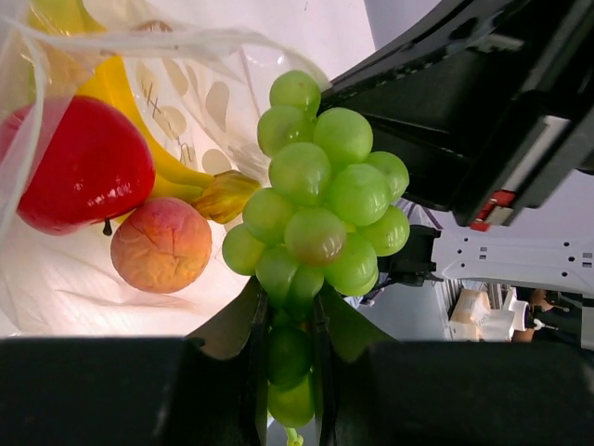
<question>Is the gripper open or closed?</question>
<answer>The gripper is closed on the bunch of green grapes.</answer>
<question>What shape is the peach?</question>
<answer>Roughly round</answer>
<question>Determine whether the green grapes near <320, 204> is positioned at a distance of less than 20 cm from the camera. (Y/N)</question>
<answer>Y.</answer>
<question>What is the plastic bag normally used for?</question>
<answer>It is normally used for holding and carrying things.</answer>
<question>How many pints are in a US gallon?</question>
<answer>8 pints</answer>
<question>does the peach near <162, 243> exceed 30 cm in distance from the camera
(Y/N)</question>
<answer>N.</answer>
